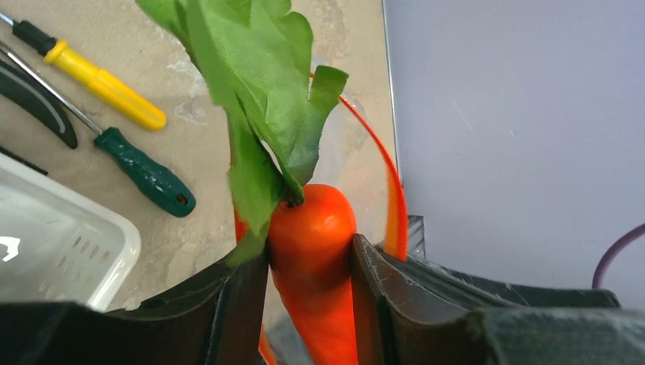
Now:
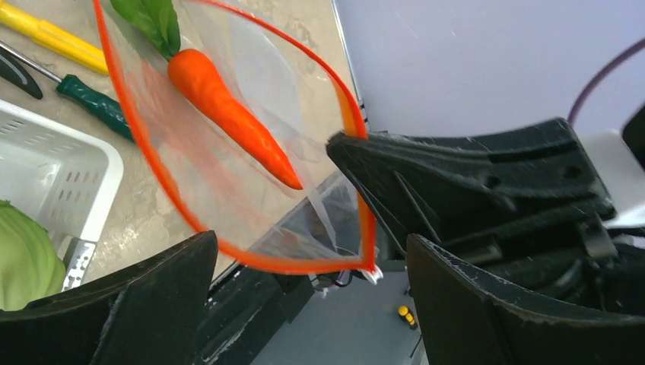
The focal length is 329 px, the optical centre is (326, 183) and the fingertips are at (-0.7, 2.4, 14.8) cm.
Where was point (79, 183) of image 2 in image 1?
[85, 257]
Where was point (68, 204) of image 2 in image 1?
[65, 279]
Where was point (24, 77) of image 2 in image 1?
[64, 124]
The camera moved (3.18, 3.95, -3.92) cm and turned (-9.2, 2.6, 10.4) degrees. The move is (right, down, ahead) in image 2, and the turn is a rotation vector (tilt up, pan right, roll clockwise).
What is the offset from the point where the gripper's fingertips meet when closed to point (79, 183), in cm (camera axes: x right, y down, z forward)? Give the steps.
Match in image 1: (85, 257)
Lens distortion: small
With the camera's turn undone = (85, 257) rotated by (9.2, -2.6, -10.4) degrees = (83, 248)
Parallax in y = 248 − 183 = 65 px
Pixels from centre = 248 − 183 = 65 px
Depth = (focal length × move down − pixels from centre × move ahead) / parallax = (329 × 3.95 − 65 × (-3.92)) / 65 = (1299.55 − (-254.8)) / 65 = 1554.35 / 65 = 23.9 cm
Right of the camera ≈ -18.2 cm
Down from the camera ≈ 0.0 cm
Offset = (right, down, depth) − fingertips = (-18.2, 0.0, 23.9) − (-0.7, 2.4, 14.8) = (-17.5, -2.4, 9.1) cm
Would closing now pinch that exact spot? no
